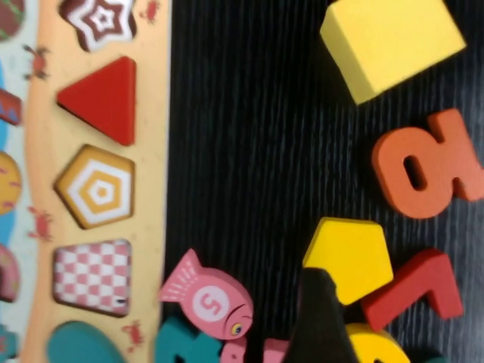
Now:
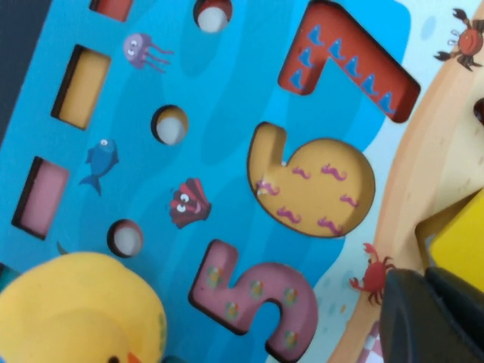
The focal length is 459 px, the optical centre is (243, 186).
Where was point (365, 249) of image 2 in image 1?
[30, 210]
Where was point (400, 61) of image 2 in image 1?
[3, 87]
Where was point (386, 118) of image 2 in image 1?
[9, 125]
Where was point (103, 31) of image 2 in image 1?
out of view
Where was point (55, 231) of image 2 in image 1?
out of view
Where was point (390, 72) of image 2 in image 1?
[2, 95]
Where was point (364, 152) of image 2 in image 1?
[5, 150]
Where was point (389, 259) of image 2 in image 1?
[46, 210]
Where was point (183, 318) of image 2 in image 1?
out of view
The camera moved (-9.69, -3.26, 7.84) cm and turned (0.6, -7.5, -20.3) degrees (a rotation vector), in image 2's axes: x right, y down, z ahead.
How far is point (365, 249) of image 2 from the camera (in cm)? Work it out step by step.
Match in image 1: (30, 210)
Lens distortion: small
With the camera's turn undone = (30, 210) rotated by (-0.6, 7.5, 20.3) degrees = (102, 152)
Shift in x = 102 − 365 = -263 px
Pixels from centre = 102 − 243 = -141 px
Depth = (focal length × move right − pixels from centre × move ahead) / shift = (459 × (-9.69) − (-141) × 7.84) / (-263) = (-4447.71 − (-1105.44)) / (-263) = -3342.27 / (-263) = 12.7 cm
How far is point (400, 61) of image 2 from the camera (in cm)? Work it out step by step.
Match in image 1: (3, 87)
Lens distortion: small
With the camera's turn undone = (3, 87) rotated by (-0.6, 7.5, 20.3) degrees = (119, 34)
Shift in x = 119 − 400 = -281 px
Pixels from centre = 119 − 243 = -124 px
Depth = (focal length × move right − pixels from centre × move ahead) / shift = (459 × (-9.69) − (-124) × 7.84) / (-281) = (-4447.71 − (-972.16)) / (-281) = -3475.55 / (-281) = 12.4 cm
